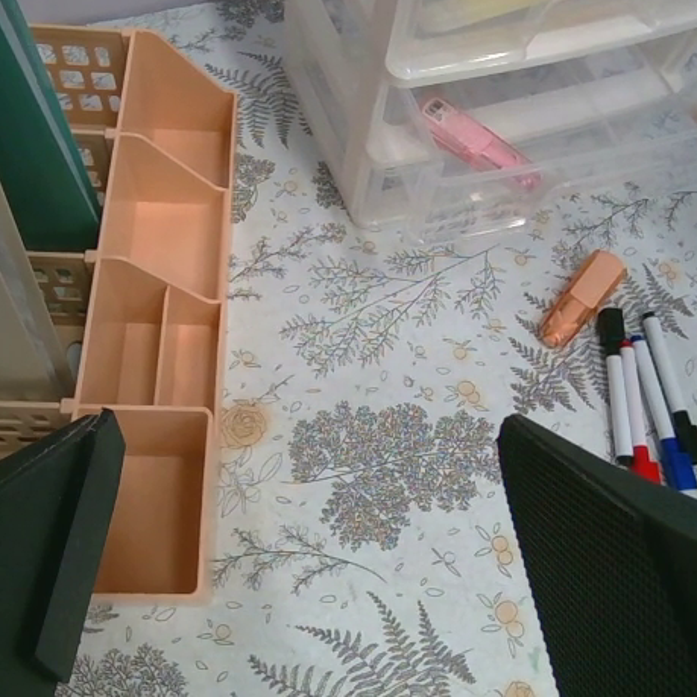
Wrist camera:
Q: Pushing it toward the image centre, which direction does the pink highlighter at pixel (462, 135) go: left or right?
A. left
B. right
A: A.
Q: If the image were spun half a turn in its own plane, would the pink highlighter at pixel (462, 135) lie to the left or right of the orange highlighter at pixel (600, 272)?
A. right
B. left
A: A.
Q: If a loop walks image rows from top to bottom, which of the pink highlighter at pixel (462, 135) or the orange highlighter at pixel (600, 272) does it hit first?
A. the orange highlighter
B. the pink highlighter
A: B.
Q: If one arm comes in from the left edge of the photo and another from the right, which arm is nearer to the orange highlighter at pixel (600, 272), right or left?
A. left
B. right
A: B.
